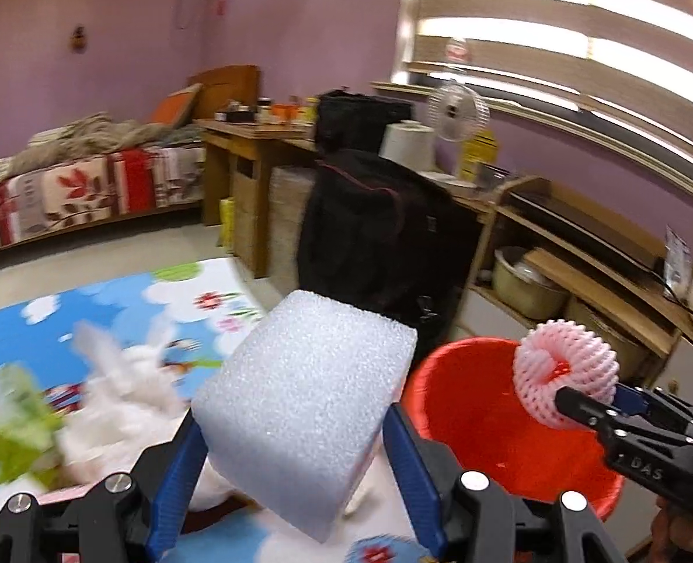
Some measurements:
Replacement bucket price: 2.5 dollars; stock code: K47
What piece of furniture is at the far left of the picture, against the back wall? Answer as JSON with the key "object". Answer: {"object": "bed"}
Distance of the green wrapper at pixel [17, 435] from the lens? Reply in plain English. Answer: Depth: 15.3 centimetres.
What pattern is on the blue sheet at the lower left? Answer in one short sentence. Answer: It has a colourful print with large white flowers and smaller red ones.
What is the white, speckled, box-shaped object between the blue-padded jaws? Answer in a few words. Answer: A block of foam
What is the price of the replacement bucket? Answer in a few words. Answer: 2.5 dollars
